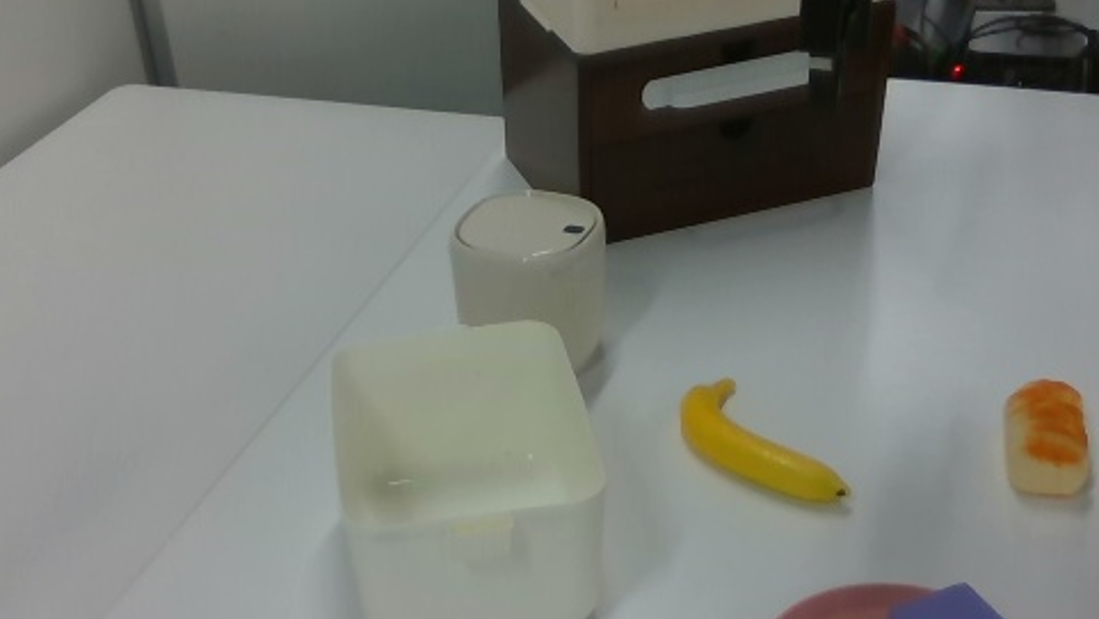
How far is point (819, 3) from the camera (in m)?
0.956
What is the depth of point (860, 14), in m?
1.065
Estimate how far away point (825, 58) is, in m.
0.991
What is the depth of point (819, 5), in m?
0.955
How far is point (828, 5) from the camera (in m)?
0.952
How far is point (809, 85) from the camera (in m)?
1.018
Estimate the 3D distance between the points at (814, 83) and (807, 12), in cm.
6.2
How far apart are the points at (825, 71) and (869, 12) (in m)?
0.100
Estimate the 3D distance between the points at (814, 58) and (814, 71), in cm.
1.1
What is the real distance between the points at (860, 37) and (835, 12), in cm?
13.5
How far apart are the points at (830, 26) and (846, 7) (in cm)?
3.3
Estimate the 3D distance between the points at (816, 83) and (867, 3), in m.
0.101
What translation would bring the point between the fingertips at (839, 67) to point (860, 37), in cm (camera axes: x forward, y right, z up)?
2.4, 2.2, 2.9
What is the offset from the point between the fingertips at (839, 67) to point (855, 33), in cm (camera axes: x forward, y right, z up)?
2.3, 1.8, 3.3
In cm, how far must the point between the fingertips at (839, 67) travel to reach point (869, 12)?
5.1
